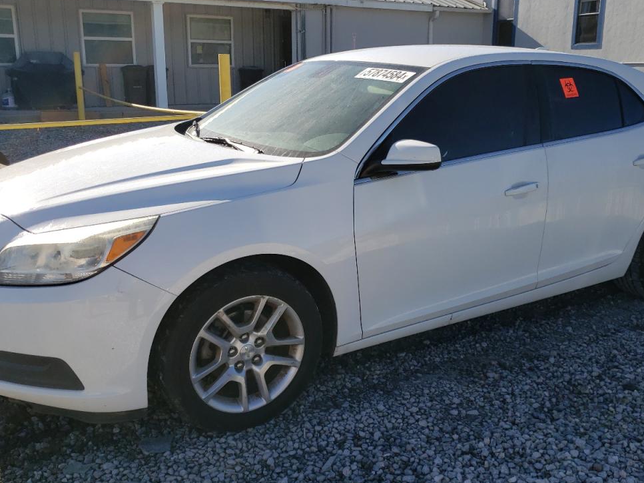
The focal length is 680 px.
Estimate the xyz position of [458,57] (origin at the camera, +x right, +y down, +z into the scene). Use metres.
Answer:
(0.73, -0.99, 3.68)

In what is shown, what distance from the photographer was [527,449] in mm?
2943

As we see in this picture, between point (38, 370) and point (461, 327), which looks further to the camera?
point (461, 327)

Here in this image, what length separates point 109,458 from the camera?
9.48ft

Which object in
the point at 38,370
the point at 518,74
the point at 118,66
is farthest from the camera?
the point at 118,66

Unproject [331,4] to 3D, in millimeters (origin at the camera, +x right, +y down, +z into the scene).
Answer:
(245, -6154, 17866)

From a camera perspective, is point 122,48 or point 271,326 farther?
point 122,48

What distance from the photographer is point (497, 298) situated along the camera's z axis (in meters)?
3.73

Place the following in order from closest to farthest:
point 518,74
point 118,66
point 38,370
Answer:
point 38,370 → point 518,74 → point 118,66

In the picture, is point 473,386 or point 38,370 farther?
point 473,386

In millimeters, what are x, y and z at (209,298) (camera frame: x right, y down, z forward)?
(-456, 233, 2784)

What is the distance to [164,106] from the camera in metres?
15.6

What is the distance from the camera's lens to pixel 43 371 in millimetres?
2678

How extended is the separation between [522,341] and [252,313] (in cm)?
185

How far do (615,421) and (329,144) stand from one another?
1.86m

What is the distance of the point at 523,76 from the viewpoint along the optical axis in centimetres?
383

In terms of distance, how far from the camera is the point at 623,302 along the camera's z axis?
4.63 meters

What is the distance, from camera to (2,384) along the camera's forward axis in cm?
272

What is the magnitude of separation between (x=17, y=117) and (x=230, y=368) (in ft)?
43.4

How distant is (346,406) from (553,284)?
4.90 ft

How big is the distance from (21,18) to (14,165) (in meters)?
14.5

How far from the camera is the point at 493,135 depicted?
3614 millimetres

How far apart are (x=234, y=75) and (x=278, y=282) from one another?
17.2 meters
